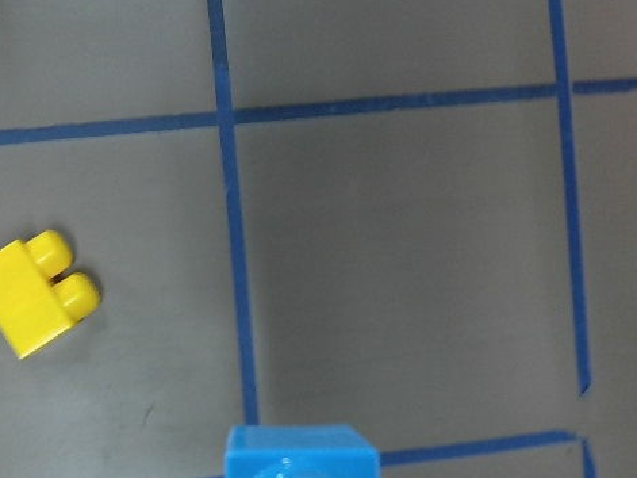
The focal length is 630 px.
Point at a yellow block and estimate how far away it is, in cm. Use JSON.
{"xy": [35, 308], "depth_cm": 39.3}
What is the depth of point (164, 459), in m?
0.420
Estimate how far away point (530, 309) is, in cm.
44.4
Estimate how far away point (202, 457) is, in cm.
42.3
